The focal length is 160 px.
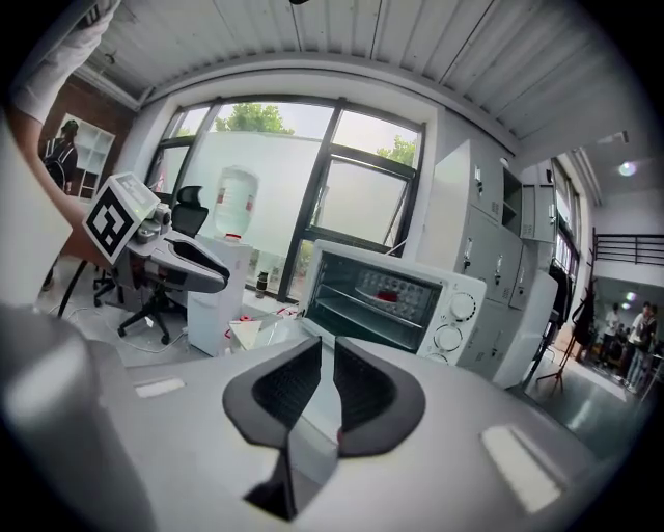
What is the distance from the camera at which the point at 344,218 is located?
1.485 meters

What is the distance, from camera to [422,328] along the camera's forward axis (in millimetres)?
288

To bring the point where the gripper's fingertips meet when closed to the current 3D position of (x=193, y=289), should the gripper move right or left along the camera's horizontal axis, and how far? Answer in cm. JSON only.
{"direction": "left", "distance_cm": 16.3}

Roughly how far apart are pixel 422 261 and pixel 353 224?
2.473 feet

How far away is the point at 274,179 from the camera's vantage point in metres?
1.365

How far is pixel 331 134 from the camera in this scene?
124.1cm

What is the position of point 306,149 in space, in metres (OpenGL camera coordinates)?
(-0.214, 1.093, -1.330)

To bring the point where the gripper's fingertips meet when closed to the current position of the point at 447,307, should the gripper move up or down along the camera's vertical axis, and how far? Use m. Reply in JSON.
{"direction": "down", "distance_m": 0.030}

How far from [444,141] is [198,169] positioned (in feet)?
8.451

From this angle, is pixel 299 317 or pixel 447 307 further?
pixel 299 317

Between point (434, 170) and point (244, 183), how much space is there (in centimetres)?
136.9

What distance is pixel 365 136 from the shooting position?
1.311 meters

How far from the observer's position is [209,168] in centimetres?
138.4

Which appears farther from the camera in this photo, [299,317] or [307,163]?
[307,163]

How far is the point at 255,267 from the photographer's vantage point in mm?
1440

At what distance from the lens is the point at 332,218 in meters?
1.491

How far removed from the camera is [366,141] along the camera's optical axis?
4.322ft

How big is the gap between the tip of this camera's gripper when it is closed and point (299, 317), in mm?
391

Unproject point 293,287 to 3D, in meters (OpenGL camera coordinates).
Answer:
(-0.332, -0.239, -1.439)

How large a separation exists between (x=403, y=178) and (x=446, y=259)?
39.01 inches

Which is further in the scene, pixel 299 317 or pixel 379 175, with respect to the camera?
pixel 379 175

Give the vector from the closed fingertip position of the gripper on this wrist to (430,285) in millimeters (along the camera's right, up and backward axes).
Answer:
(217, 4, -185)

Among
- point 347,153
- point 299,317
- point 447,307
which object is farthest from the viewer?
point 347,153

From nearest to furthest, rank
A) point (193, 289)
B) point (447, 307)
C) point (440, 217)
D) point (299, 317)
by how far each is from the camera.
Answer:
point (193, 289), point (447, 307), point (299, 317), point (440, 217)

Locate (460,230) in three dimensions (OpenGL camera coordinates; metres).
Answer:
(0.664, 0.160, -0.651)

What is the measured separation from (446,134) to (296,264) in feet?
5.943

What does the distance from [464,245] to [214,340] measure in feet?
5.169
